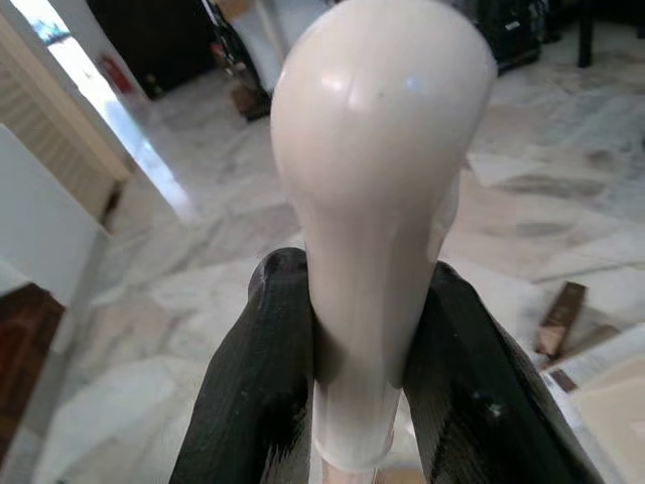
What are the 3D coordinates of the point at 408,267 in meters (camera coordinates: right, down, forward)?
(0.013, 0.004, 0.063)

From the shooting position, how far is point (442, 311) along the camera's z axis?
0.07 meters

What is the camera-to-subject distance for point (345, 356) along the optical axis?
7.6cm

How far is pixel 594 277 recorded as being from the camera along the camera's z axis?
955mm

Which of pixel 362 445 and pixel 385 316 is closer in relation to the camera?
pixel 385 316

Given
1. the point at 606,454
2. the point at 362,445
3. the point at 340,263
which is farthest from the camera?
the point at 606,454

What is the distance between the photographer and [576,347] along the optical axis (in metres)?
0.86

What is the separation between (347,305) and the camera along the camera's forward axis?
67mm

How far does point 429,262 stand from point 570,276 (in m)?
1.08

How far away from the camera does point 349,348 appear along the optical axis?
0.243 feet

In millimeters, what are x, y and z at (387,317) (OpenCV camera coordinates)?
(10, 13, 68)

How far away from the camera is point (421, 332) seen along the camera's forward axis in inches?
2.93

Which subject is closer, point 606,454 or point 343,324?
point 343,324

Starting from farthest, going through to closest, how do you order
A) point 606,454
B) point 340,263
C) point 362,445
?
point 606,454, point 362,445, point 340,263

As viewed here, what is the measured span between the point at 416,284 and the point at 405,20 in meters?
0.04

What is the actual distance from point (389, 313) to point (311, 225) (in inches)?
0.78

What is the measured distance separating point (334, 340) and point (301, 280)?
12mm

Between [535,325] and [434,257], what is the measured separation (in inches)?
38.96

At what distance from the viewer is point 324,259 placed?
0.06 meters

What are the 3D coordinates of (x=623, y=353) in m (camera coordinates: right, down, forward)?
(0.574, 0.216, 0.793)

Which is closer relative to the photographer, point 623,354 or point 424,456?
point 424,456

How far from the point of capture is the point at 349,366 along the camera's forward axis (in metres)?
0.08
